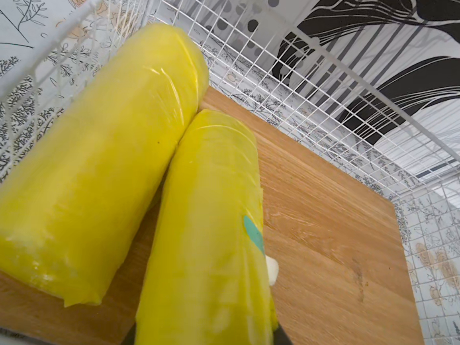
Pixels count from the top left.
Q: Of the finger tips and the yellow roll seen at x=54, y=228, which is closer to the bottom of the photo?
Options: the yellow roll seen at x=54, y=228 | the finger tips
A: the finger tips
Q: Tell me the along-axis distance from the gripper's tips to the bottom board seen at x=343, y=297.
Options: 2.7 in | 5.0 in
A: 2.7 in
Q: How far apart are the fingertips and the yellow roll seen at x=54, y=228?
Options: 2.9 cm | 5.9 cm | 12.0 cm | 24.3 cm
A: 5.9 cm
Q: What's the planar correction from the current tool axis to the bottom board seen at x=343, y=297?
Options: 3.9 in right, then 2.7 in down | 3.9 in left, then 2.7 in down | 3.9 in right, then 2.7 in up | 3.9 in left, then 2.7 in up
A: 3.9 in right, then 2.7 in down
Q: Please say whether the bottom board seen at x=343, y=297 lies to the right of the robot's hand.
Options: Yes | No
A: Yes
